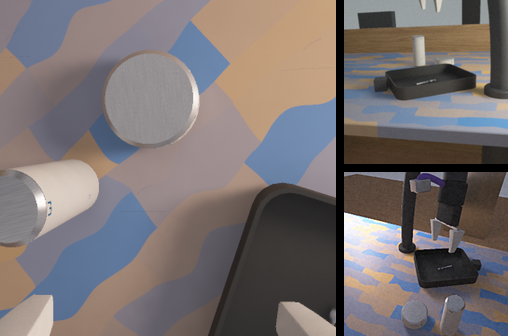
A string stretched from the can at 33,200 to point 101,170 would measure 13.5 cm.
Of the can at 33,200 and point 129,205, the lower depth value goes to the can at 33,200.
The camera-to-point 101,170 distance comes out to 39.1 cm.
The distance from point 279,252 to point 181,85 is 17.7 cm.
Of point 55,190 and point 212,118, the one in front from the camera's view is point 55,190.
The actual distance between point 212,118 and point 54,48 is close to 16.7 cm.
